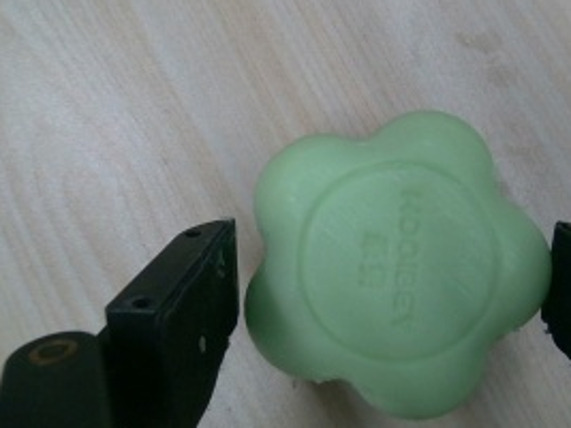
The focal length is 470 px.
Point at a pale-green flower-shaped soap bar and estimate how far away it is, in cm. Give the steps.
Location: (405, 272)
Endpoints: (386, 410), (415, 114)
Apparent size = √((415 - 386)² + (410 - 114)²) = 297 px
Real size ≈ 6.0 cm
Distance = focal length · real size / apparent size = 470 · 6.0 / 297 = 9.5 cm
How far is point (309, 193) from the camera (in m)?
0.092
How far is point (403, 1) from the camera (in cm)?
12.8
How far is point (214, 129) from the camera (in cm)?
12.5
